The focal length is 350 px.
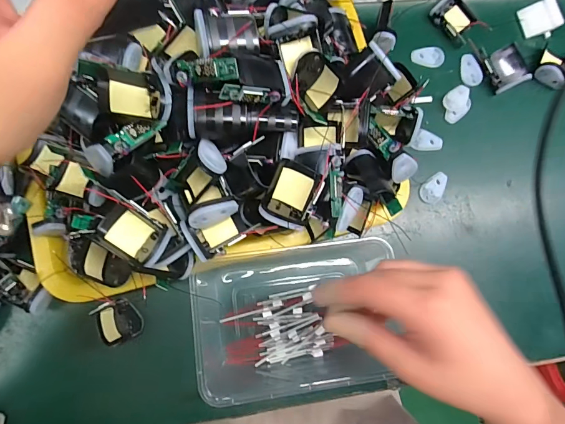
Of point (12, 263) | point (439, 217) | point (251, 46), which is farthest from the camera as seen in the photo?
point (439, 217)

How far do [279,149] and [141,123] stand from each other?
0.097 m

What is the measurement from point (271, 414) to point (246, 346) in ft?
0.397

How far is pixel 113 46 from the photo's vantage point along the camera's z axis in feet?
0.799

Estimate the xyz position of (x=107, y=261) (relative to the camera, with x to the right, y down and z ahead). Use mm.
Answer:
(-143, 41, 285)

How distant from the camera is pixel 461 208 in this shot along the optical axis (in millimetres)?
361

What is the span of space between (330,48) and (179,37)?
135mm

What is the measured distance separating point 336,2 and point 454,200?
231 mm

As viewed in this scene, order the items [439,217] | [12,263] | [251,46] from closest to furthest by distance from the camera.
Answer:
1. [251,46]
2. [12,263]
3. [439,217]

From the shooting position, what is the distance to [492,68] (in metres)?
0.370

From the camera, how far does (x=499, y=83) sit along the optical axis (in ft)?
1.211

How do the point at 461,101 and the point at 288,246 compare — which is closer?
the point at 288,246

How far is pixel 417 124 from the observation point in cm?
30.6

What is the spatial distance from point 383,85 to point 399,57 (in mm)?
136

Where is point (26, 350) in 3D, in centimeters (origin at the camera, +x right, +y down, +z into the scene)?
(-22.3, 12.1, 30.4)

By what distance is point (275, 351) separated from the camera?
31.2cm

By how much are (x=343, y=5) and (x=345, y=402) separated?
42.8 centimetres

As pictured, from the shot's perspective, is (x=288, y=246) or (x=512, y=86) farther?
(x=512, y=86)

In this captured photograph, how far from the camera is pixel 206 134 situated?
10.14 inches

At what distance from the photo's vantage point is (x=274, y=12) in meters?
0.259

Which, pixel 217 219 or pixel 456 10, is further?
pixel 456 10

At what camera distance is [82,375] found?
12.15 inches

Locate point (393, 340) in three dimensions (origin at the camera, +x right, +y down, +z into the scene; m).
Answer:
(0.064, 0.075, 0.203)
